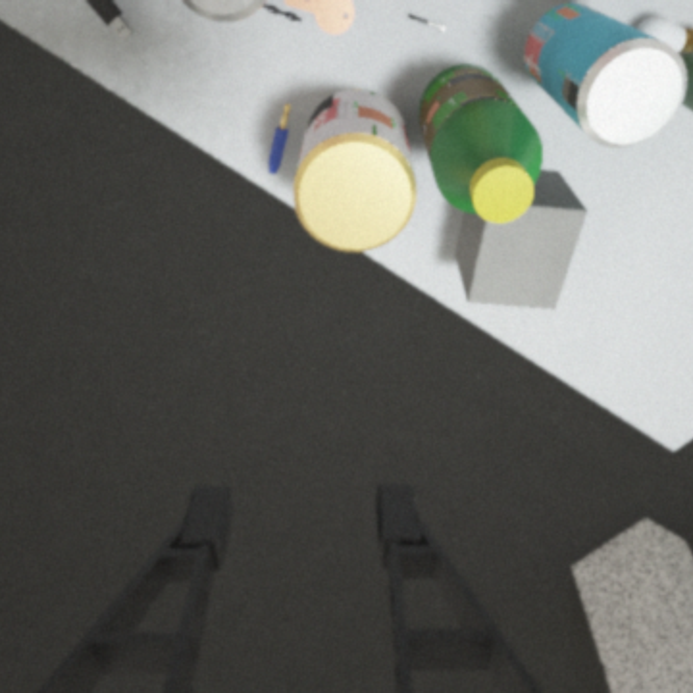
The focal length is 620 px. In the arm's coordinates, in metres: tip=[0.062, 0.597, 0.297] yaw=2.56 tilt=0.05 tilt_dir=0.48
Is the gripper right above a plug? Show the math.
Plug: at (278, 143)
Going straight down, the gripper lands at: (342, 84)
Error right in the picture: about -0.048 m
Error up in the picture: about -0.039 m
Picture right, in the arm's axes = (cos(yaw), sin(yaw)) = (cos(2.56), sin(2.56)) = (-0.836, 0.549)
Picture up, in the arm's axes = (-sin(yaw), cos(yaw)) = (-0.549, -0.836)
Move = error right * picture right + error up * picture up = -0.048 * (-0.836, 0.549) + (-0.039) * (-0.549, -0.836) = (0.062, 0.006) m
New position = tip + move = (0.062, 0.597) + (0.062, 0.006) = (0.124, 0.603) m
Length of the move = sqrt(0.062^2 + 0.006^2) = 0.062 m
Lined up (within 0.02 m)? 0.062 >= 0.02, so no
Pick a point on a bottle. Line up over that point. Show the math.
Bottle: at (480, 143)
Going straight down, the gripper lands at: (342, 84)
Error right in the picture: about 0.075 m
Error up in the picture: about -0.001 m
Picture right, in the arm's axes = (cos(yaw), sin(yaw)) = (cos(2.56), sin(2.56)) = (-0.836, 0.549)
Picture up, in the arm's axes = (-sin(yaw), cos(yaw)) = (-0.549, -0.836)
Move = error right * picture right + error up * picture up = 0.075 * (-0.836, 0.549) + (-0.001) * (-0.549, -0.836) = (-0.062, 0.042) m
New position = tip + move = (0.062, 0.597) + (-0.062, 0.042) = (0.000, 0.639) m
Length of the move = sqrt((-0.062)^2 + 0.042^2) = 0.075 m
Lined up to begin with (within 0.02 m)? 0.075 >= 0.02, so no
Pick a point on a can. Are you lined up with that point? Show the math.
Can: at (355, 172)
Going straight down, the gripper lands at: (342, 84)
Error right in the picture: about 0.010 m
Error up in the picture: about -0.024 m
Picture right, in the arm's axes = (cos(yaw), sin(yaw)) = (cos(2.56), sin(2.56)) = (-0.836, 0.549)
Picture up, in the arm's axes = (-sin(yaw), cos(yaw)) = (-0.549, -0.836)
Move = error right * picture right + error up * picture up = 0.010 * (-0.836, 0.549) + (-0.024) * (-0.549, -0.836) = (0.005, 0.026) m
New position = tip + move = (0.062, 0.597) + (0.005, 0.026) = (0.067, 0.623) m
Length of the move = sqrt(0.005^2 + 0.026^2) = 0.026 m
Lined up (within 0.02 m)? 0.026 >= 0.02, so no
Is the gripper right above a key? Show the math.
Key: at (328, 12)
Going straight down, the gripper lands at: (342, 84)
Error right in the picture: about -0.009 m
Error up in the picture: about 0.044 m
Picture right, in the arm's axes = (cos(yaw), sin(yaw)) = (cos(2.56), sin(2.56)) = (-0.836, 0.549)
Picture up, in the arm's axes = (-sin(yaw), cos(yaw)) = (-0.549, -0.836)
Move = error right * picture right + error up * picture up = -0.009 * (-0.836, 0.549) + 0.044 * (-0.549, -0.836) = (-0.017, -0.042) m
New position = tip + move = (0.062, 0.597) + (-0.017, -0.042) = (0.045, 0.555) m
Length of the move = sqrt((-0.017)^2 + (-0.042)^2) = 0.045 m
Lined up (within 0.02 m)? 0.045 >= 0.02, so no
